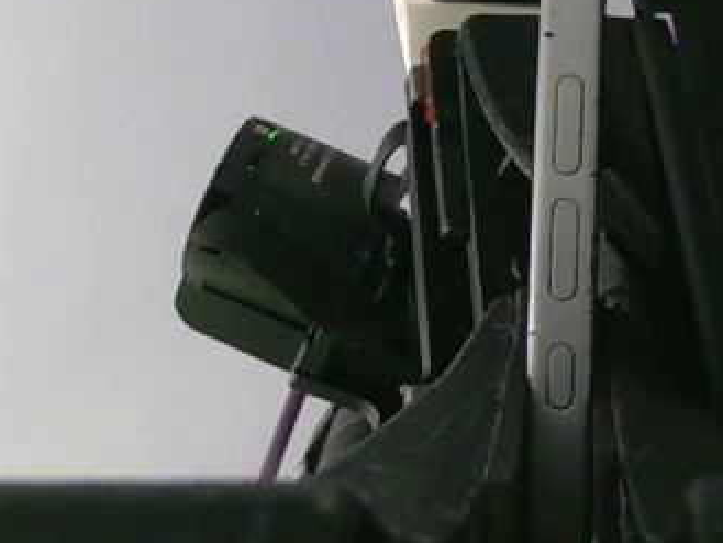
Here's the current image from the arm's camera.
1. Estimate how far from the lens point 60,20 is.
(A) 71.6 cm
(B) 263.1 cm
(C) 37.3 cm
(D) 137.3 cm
(A) 71.6 cm
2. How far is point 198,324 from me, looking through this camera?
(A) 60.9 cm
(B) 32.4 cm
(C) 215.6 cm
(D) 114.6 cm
(B) 32.4 cm
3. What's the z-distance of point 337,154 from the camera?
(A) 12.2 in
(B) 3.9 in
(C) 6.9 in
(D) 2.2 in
(A) 12.2 in
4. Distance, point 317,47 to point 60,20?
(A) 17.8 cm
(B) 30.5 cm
(A) 17.8 cm
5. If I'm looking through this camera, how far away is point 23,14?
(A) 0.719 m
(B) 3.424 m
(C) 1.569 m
(A) 0.719 m
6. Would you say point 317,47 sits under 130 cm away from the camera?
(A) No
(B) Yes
(B) Yes
